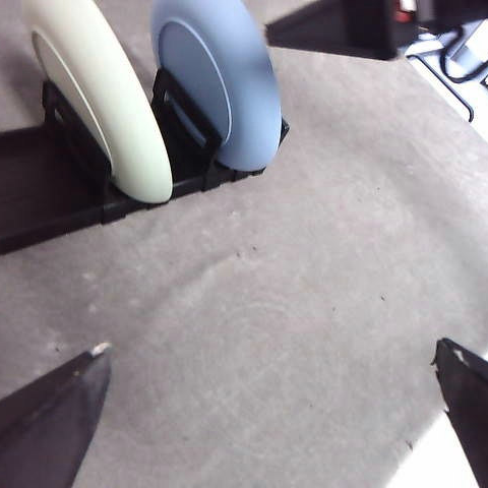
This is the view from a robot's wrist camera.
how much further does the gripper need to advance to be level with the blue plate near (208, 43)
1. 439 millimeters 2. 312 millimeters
2
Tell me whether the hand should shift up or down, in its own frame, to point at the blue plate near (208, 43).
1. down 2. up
2
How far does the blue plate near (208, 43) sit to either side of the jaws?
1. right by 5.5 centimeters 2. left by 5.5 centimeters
2
